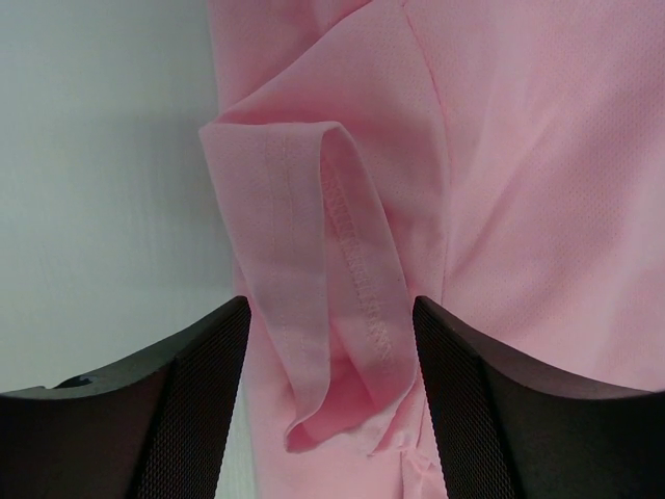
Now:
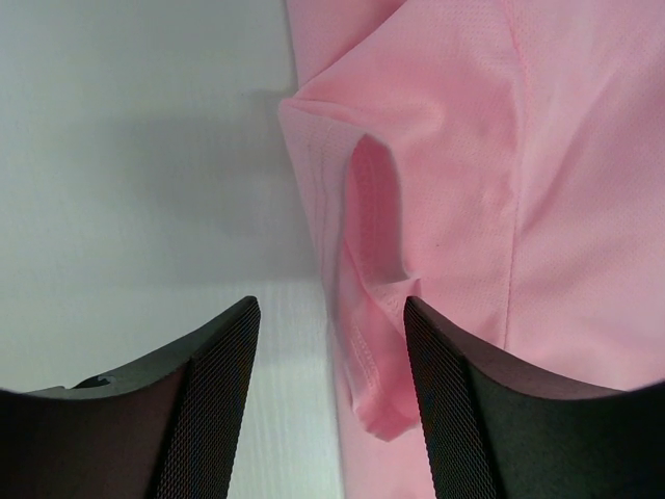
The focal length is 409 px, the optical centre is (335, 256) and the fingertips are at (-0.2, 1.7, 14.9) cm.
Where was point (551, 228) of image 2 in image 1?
[481, 273]
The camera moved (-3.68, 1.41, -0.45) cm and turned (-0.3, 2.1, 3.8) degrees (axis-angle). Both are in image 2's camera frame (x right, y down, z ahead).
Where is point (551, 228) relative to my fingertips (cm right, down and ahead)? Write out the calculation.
In image 1: (481, 273)
Lens distortion: small
With the camera's turn undone = (481, 273) rotated by (0.3, -2.1, -3.8) degrees = (465, 262)
Parallax in x = 465 - 551 = -86 px
Pixels from centre = 465 - 335 = 130 px
Depth = (focal length · move right - pixels from centre · move ahead) / parallax = (409 · (-3.68) - 130 · (-0.45)) / (-86) = (-1505.12 - (-58.5)) / (-86) = -1446.62 / (-86) = 16.8 cm
Right of the camera = (x - centre x) · depth / focal length = (551 - 335) · 16.8 / 409 = 8.9 cm
Down from the camera = (y - centre y) · depth / focal length = (228 - 256) · 16.8 / 409 = -1.2 cm
From the fingertips = (right, down, depth) - fingertips = (8.9, -1.2, 16.8) - (-0.2, 1.7, 14.9) = (9.1, -2.9, 1.9) cm
Between the fingers? no
